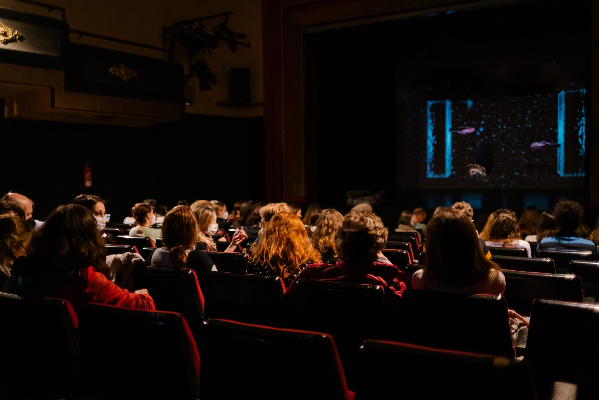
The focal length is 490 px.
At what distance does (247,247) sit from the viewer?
416 cm

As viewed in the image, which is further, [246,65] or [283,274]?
[246,65]

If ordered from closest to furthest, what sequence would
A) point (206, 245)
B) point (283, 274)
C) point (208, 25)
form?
point (283, 274), point (206, 245), point (208, 25)

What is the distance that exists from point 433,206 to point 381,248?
960 cm

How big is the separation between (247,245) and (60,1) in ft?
22.2

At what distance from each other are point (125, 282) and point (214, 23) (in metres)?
9.80

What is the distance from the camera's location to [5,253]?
235 centimetres

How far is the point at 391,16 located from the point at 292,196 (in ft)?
12.0

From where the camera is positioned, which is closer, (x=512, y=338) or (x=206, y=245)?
(x=512, y=338)

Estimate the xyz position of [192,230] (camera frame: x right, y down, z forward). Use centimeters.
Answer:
(-59, 17, 273)

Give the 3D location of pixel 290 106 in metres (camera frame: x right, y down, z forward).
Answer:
(-0.18, -1.79, 9.45)

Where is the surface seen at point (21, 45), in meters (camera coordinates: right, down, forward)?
(-3.87, -2.16, 6.85)

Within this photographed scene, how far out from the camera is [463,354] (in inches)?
44.4

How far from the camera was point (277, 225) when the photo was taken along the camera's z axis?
102 inches

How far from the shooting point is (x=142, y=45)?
30.1ft

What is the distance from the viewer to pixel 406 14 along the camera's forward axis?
8195 millimetres

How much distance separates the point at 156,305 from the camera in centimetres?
237

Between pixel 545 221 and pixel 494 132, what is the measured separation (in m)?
7.18

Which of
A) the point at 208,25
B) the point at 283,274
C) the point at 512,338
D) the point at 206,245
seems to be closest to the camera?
the point at 512,338

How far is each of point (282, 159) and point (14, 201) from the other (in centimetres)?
667

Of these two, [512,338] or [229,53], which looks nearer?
[512,338]

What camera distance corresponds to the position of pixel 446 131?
37.2 ft

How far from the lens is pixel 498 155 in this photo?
36.0 feet
